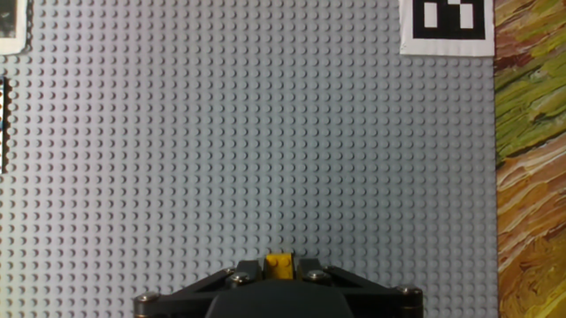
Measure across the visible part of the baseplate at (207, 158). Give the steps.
Real span ≈ 32.5 cm
Endpoints: (6, 158), (494, 158)
Apparent span = 494 − 6 = 488 px
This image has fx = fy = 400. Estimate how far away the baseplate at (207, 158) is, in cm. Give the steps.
Distance from the camera = focal length × real span ÷ apparent span = 400 × 32.5 ÷ 488 = 26.6 cm
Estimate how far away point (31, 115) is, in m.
0.266
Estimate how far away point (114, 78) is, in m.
0.268
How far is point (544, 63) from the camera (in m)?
0.277
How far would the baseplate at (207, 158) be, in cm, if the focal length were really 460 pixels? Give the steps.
Distance from the camera = focal length × real span ÷ apparent span = 460 × 32.5 ÷ 488 = 30.6 cm
